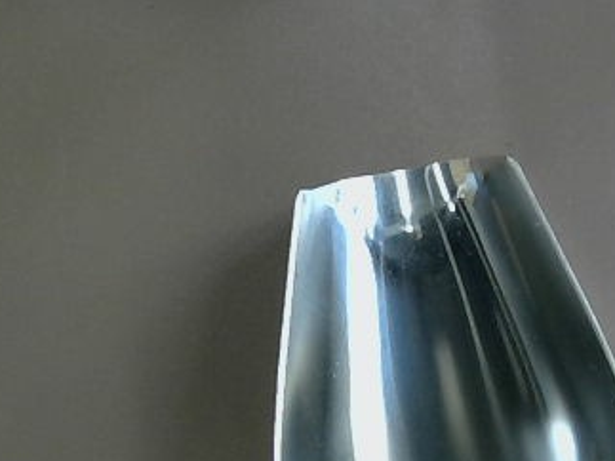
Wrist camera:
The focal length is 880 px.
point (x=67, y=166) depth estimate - 323mm.
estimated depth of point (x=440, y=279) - 277mm.
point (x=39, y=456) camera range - 295mm.
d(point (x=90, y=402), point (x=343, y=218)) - 104mm.
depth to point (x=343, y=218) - 285mm.
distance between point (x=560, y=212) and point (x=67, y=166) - 172mm.
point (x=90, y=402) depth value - 298mm.
